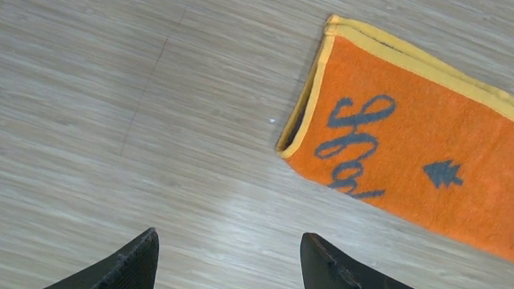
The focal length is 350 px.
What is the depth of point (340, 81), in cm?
28.4
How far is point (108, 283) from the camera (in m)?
0.089
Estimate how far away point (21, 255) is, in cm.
31.3
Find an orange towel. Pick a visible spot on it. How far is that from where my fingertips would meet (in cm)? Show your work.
Where the fingertips would meet: at (232, 237), depth ~ 14.9 cm
Orange towel: at (389, 127), depth ~ 29.3 cm
Ahead = object depth - fingertip depth = 29.3 - 14.9 = 14.4 cm
Right of the fingertips ~ 12.8 cm
Down from the fingertips ~ -7.4 cm
Straight-line distance = sqrt(ahead**2 + right**2 + down**2) = sqrt(14.4**2 + 12.8**2 + (-7.4)**2) = 20.6 cm
